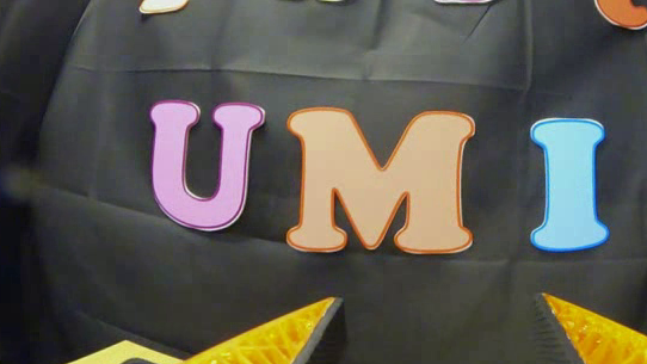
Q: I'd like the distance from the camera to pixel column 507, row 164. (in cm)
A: ~74.2 centimeters
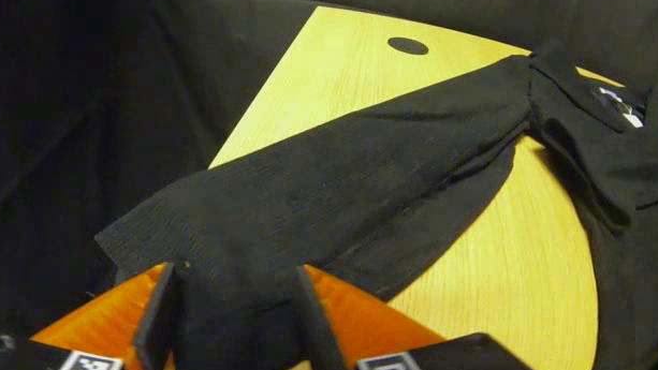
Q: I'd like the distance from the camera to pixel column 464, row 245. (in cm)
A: ~18.5 centimeters
